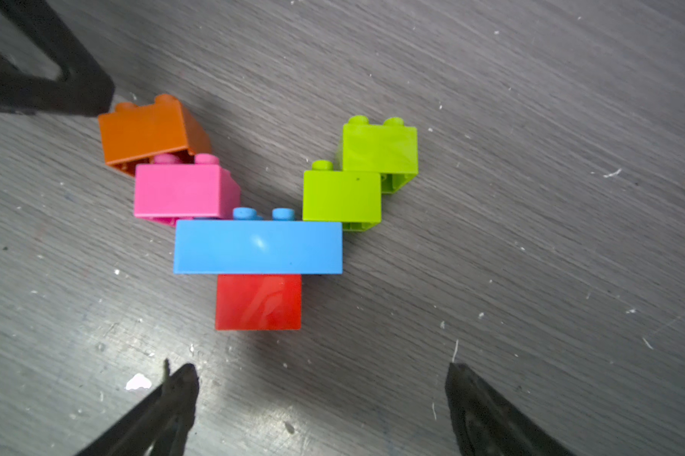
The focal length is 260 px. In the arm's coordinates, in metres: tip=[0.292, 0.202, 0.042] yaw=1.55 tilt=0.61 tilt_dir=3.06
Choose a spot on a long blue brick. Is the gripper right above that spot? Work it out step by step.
Long blue brick: pixel (217, 246)
Spot straight below the gripper: (332, 351)
Error right in the image ≈ -0.044 m
Error up in the image ≈ 0.044 m
Image right, in the arm's axes = (cos(yaw), sin(yaw)) = (cos(1.55), sin(1.55)) = (0.021, 1.000)
Image up, in the arm's axes = (-sin(yaw), cos(yaw)) = (-1.000, 0.021)
Move = error right · image right + error up · image up = -0.044 · (0.021, 1.000) + 0.044 · (-1.000, 0.021) = (-0.045, -0.043) m
Goal = tip + move = (0.292, 0.202) + (-0.045, -0.043) = (0.247, 0.159) m
Length of the move = √((-0.045)² + (-0.043)²) = 0.062 m
Lined up (within 0.02 m)? 0.062 ≥ 0.02, so no
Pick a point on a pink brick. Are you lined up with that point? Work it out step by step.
Pink brick: pixel (179, 192)
Spot straight below the gripper: (332, 351)
Error right in the image ≈ -0.059 m
Error up in the image ≈ 0.063 m
Image right, in the arm's axes = (cos(yaw), sin(yaw)) = (cos(1.55), sin(1.55)) = (0.021, 1.000)
Image up, in the arm's axes = (-sin(yaw), cos(yaw)) = (-1.000, 0.021)
Move = error right · image right + error up · image up = -0.059 · (0.021, 1.000) + 0.063 · (-1.000, 0.021) = (-0.064, -0.058) m
Goal = tip + move = (0.292, 0.202) + (-0.064, -0.058) = (0.228, 0.144) m
Length of the move = √((-0.064)² + (-0.058)²) = 0.086 m
Lined up (within 0.02 m)? 0.086 ≥ 0.02, so no
